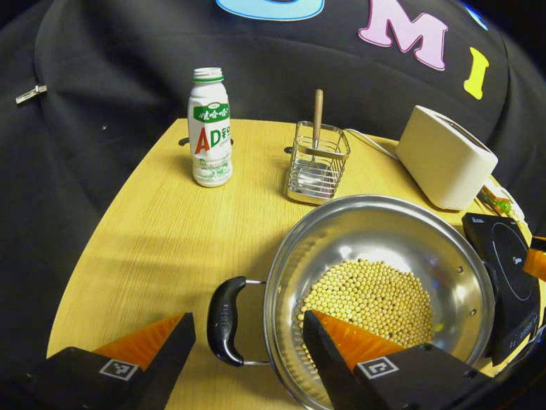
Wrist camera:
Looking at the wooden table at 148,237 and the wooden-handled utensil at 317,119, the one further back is the wooden-handled utensil.
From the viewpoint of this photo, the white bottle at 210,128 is 0.28 meters away.
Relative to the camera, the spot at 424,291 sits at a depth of 0.23 meters.
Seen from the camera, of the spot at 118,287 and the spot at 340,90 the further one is the spot at 340,90.
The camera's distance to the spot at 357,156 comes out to 0.49 meters.
